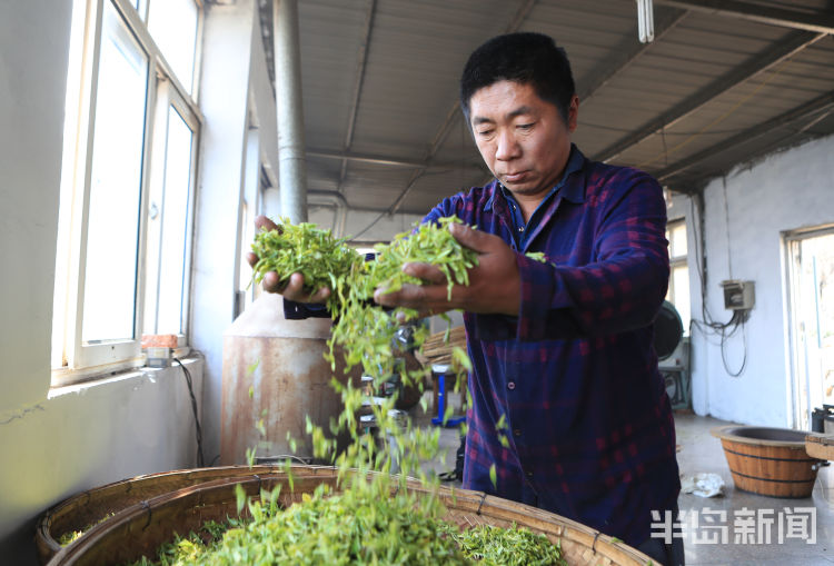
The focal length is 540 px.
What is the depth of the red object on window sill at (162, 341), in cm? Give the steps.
Endpoints: (141, 341), (177, 341)
Actual span: about 24.3 cm
Apparent span = 177 - 141 = 36 px
Depth = focal length * actual span / apparent span = 540 * 24.3 / 36 = 364.5 cm
